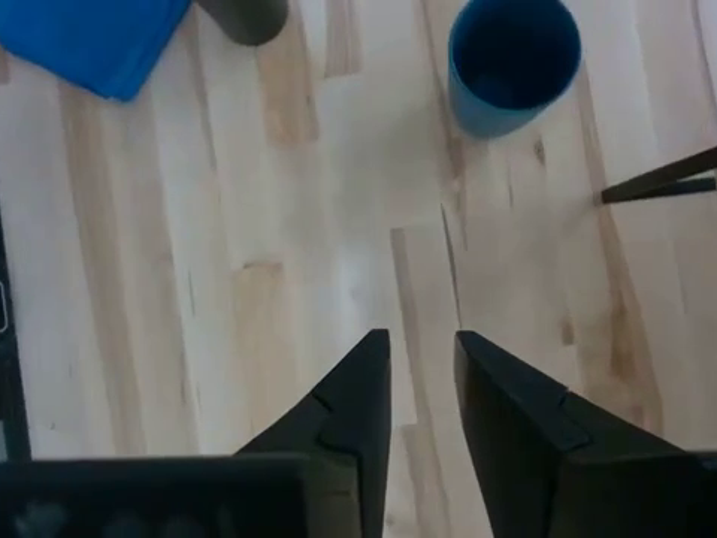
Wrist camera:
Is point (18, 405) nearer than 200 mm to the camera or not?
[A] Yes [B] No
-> B
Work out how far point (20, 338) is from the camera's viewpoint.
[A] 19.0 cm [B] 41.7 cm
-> B
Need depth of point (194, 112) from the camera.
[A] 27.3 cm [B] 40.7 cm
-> B
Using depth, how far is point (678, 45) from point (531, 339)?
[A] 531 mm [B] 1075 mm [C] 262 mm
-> C
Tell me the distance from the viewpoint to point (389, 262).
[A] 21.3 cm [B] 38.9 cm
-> B
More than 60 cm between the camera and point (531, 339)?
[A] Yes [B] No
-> B
